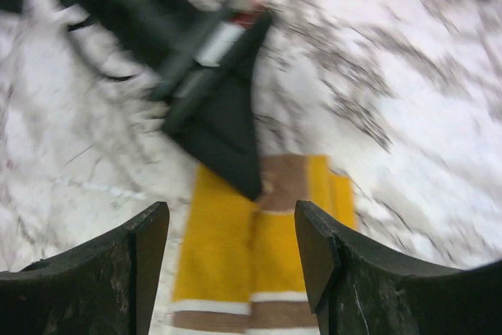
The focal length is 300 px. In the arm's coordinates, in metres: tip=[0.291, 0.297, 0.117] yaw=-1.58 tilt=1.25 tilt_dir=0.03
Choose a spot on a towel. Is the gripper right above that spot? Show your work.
Towel: pixel (238, 296)
Going straight down, the gripper lands at: (248, 233)
Error right in the image ≈ -0.007 m
Error up in the image ≈ -0.043 m
Image right, in the arm's axes = (cos(yaw), sin(yaw)) = (cos(-1.58), sin(-1.58)) = (-0.009, -1.000)
Image up, in the arm's axes = (-sin(yaw), cos(yaw)) = (1.000, -0.009)
Move = error right × image right + error up × image up = -0.007 × (-0.009, -1.000) + (-0.043) × (1.000, -0.009) = (-0.043, 0.007) m
Goal = tip + move = (0.291, 0.297) + (-0.043, 0.007) = (0.248, 0.304) m
Distance to move = √((-0.043)² + 0.007²) = 0.044 m
Lined up (within 0.02 m)? 0.044 ≥ 0.02, so no
